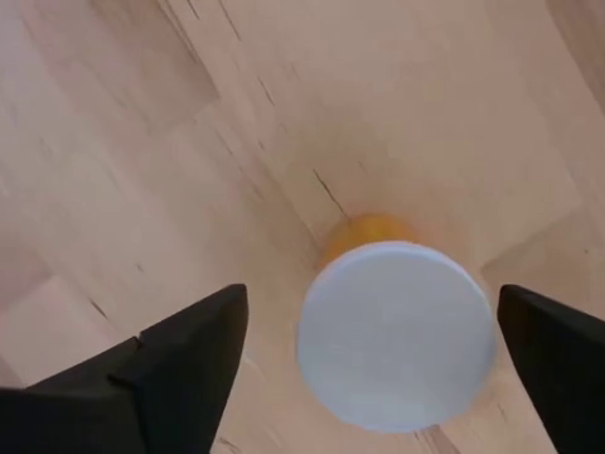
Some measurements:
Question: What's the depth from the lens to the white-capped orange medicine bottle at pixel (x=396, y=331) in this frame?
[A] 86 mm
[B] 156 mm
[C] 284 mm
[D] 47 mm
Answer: A

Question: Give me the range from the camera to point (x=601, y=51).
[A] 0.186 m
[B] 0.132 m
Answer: B

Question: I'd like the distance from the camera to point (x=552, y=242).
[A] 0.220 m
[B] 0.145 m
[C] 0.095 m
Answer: B

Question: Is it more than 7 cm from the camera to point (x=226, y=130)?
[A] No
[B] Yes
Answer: B

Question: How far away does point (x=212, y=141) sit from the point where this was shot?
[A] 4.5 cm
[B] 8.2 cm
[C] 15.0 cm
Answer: C

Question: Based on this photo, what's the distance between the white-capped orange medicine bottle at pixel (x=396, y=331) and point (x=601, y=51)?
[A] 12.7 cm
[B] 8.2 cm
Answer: A

